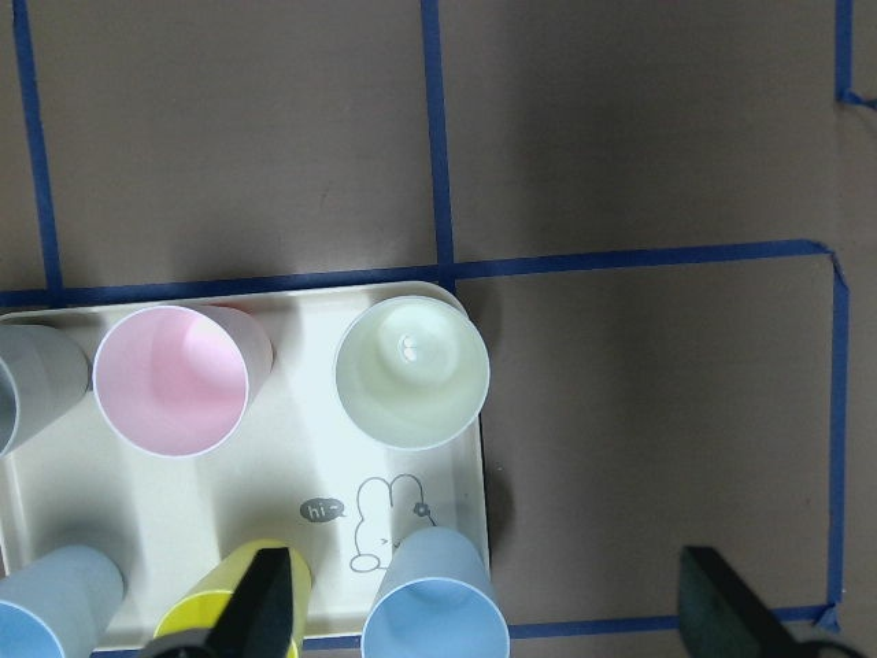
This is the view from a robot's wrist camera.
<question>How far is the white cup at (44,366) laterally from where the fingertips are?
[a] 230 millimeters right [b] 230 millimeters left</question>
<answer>b</answer>
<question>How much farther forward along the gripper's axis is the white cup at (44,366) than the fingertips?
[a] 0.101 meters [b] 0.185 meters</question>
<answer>b</answer>
